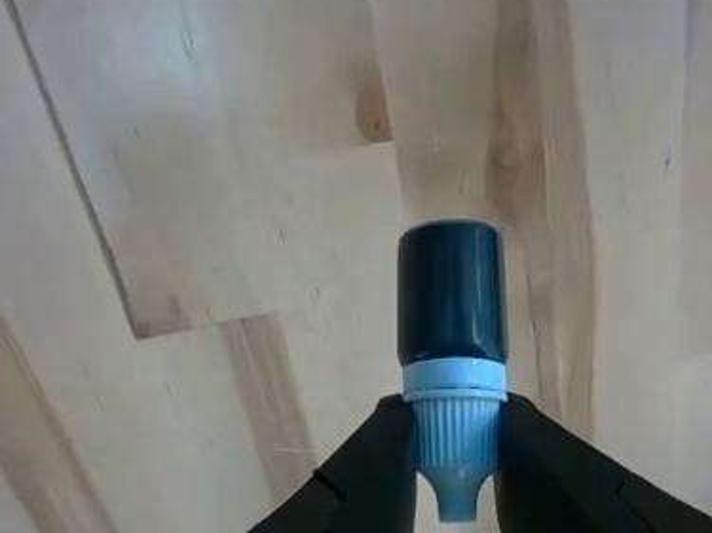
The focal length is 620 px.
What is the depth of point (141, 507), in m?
0.21
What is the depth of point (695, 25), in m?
0.17
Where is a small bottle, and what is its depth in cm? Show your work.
Pixel: (450, 251)
Opposite edges: (452, 220), (452, 520)
Span in pixels = 520 - 220 = 300 px
Real span: about 4.9 cm
Distance from the camera = focal length * real span / span in pixels = 620 * 4.9 / 300 = 10.1 cm
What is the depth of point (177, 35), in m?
0.16
